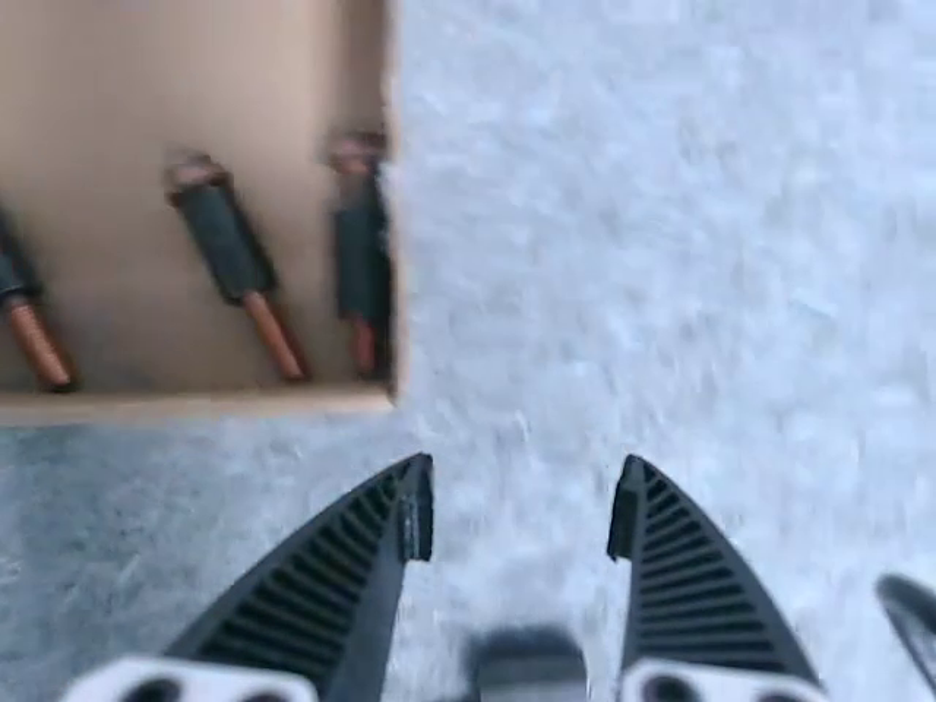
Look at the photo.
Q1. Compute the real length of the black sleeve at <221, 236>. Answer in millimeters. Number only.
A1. 35

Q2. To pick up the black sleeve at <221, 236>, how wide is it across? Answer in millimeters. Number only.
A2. 17

